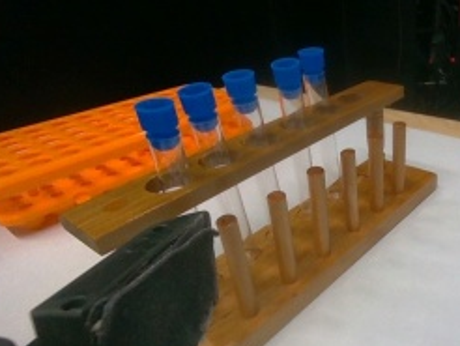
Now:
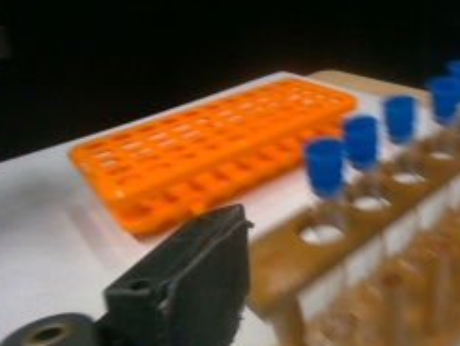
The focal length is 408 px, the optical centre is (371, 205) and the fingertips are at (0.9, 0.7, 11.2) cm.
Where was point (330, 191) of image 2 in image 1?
[169, 145]
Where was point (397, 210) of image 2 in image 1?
[243, 167]
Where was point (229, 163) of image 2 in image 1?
[117, 159]
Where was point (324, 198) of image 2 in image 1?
[163, 150]
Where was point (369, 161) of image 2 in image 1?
[210, 121]
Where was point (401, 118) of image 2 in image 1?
[242, 88]
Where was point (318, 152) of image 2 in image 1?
[149, 106]
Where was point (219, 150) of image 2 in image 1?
[105, 145]
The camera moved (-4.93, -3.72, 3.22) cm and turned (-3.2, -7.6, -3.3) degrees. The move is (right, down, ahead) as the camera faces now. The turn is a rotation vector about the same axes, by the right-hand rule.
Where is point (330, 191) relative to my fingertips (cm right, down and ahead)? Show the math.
In image 1: (169, 145)
Lens distortion: small
With the camera's turn undone = (169, 145) rotated by (3.2, 7.6, 3.3) degrees = (235, 116)
Parallax in x = 235 − 330 = -95 px
Pixels from centre = 235 − 371 = -136 px
Depth = (focal length × move right − pixels from centre × move ahead) / parallax = (408 × (-4.93) − (-136) × 3.22) / (-95) = (-2011.44 − (-437.92)) / (-95) = -1573.52 / (-95) = 16.6 cm
Right of the camera = (x − centre x) × depth / focal length = (330 − 371) × 16.6 / 408 = -1.7 cm
Down from the camera = (y − centre y) × depth / focal length = (191 − 205) × 16.6 / 408 = -0.6 cm
From the fingertips = (right, down, depth) − fingertips = (-1.7, -0.6, 16.6) − (0.9, 0.7, 11.2) = (-2.6, -1.3, 5.4) cm
Between the fingers? no
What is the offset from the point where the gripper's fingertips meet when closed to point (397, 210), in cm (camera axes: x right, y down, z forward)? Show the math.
In image 1: (243, 167)
Lens distortion: small
With the camera's turn undone = (243, 167) rotated by (3.2, 7.6, 3.3) degrees = (303, 140)
Parallax in x = 303 − 397 = -94 px
Pixels from centre = 303 − 371 = -68 px
Depth = (focal length × move right − pixels from centre × move ahead) / parallax = (408 × (-4.93) − (-68) × 3.22) / (-94) = (-2011.44 − (-218.96)) / (-94) = -1792.48 / (-94) = 19.1 cm
Right of the camera = (x − centre x) × depth / focal length = (397 − 371) × 19.1 / 408 = 1.2 cm
Down from the camera = (y − centre y) × depth / focal length = (210 − 205) × 19.1 / 408 = 0.2 cm
From the fingertips = (right, down, depth) − fingertips = (1.2, 0.2, 19.1) − (0.9, 0.7, 11.2) = (0.3, -0.5, 7.9) cm
Between the fingers? no
